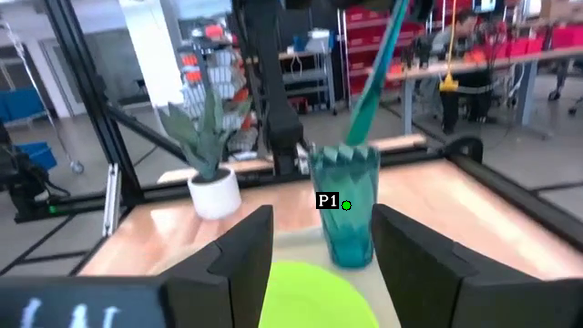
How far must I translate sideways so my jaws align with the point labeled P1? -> From here, 5.4 centimetres to the right.
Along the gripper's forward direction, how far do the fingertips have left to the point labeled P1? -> Estimated 22.6 centimetres.
